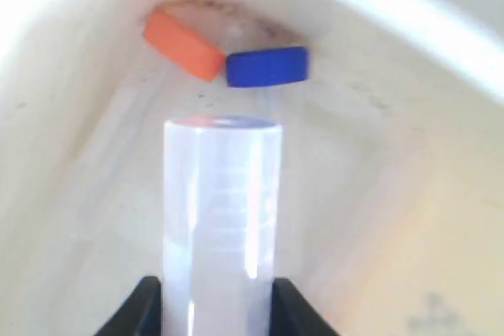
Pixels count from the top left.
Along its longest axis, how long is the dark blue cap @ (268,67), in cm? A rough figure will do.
3
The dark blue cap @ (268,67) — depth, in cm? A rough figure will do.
17
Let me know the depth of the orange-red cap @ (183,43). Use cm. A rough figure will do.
17
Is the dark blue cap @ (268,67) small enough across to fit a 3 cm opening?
yes
